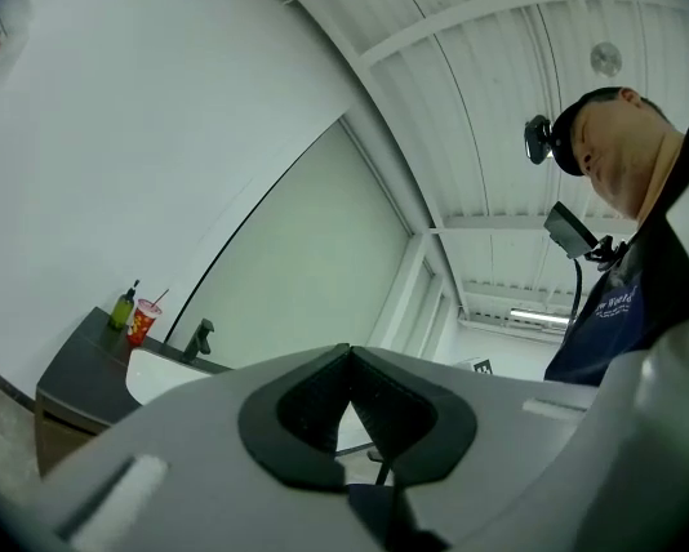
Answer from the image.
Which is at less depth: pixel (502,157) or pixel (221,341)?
Pixel (221,341) is in front.
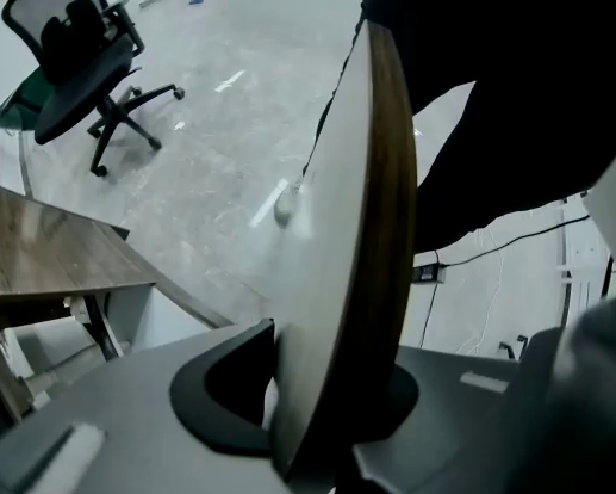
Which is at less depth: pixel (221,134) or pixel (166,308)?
Pixel (166,308) is in front.
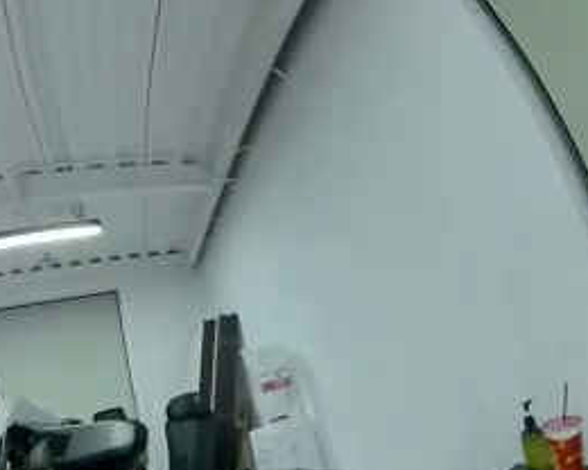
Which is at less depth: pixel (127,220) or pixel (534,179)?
Pixel (534,179) is in front.
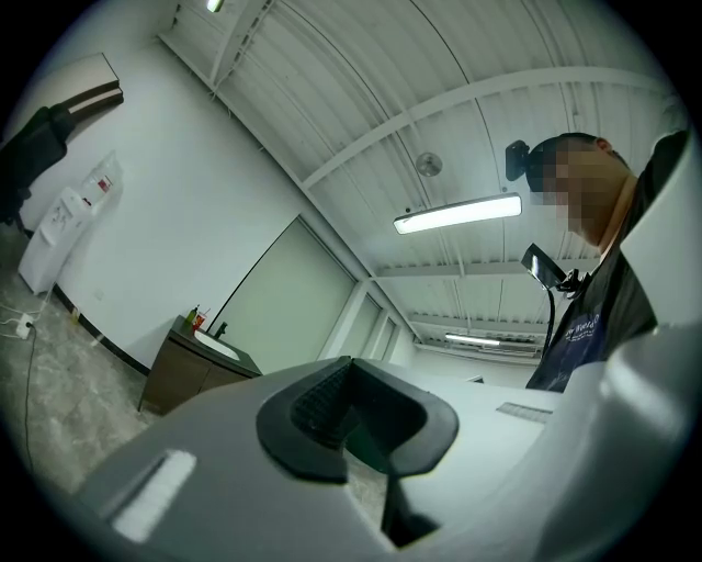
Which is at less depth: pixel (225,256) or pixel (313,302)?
Pixel (225,256) is in front.
